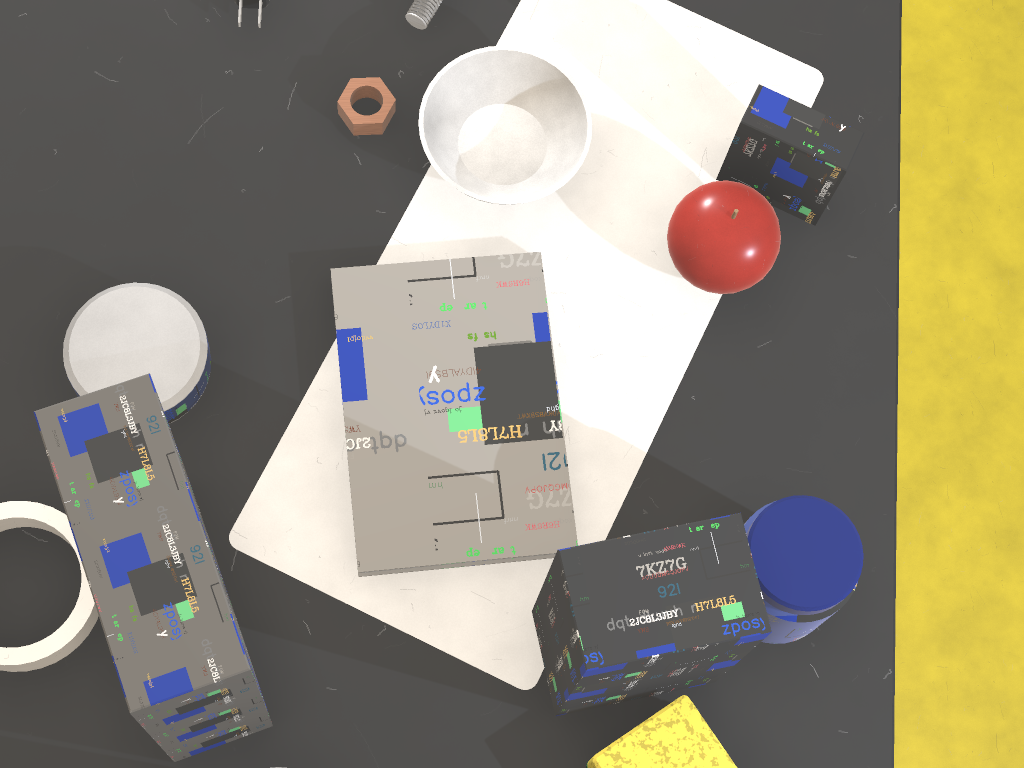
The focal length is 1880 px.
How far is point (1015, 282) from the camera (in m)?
2.155
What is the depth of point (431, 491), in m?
1.119
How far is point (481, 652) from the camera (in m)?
1.106
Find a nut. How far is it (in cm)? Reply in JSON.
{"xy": [366, 91], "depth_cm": 120.2}
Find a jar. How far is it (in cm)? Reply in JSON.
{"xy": [803, 563], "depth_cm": 103.8}
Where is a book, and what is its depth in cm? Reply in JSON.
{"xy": [451, 414], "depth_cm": 113.5}
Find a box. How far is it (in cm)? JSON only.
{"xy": [790, 154], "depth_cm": 113.5}
